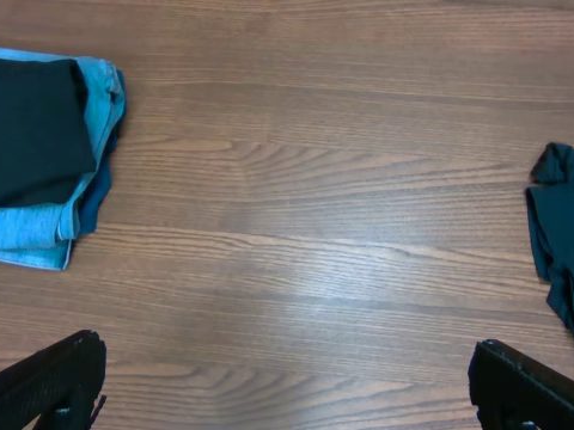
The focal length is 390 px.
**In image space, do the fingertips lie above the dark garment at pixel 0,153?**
No.

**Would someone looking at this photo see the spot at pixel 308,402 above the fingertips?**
No.

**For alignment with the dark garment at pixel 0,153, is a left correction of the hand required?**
Yes.

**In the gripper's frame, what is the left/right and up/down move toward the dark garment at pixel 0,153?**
Go 0.300 m to the left and 0.045 m down.

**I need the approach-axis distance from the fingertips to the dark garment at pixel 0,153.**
About 0.313 m along the axis.

